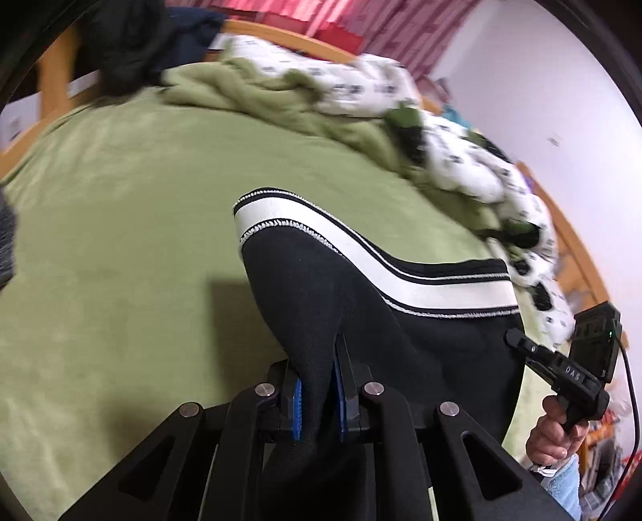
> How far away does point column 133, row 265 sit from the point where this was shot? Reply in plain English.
Its depth is about 8.5 in.
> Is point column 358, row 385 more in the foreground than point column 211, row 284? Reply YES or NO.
YES
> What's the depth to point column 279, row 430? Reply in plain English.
That's 2.5 in.
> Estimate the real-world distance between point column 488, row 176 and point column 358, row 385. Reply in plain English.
The distance is about 30.6 in.
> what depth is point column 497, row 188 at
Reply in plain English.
It's roughly 22.8 in from the lens.
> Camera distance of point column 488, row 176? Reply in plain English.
22.2 in, roughly.
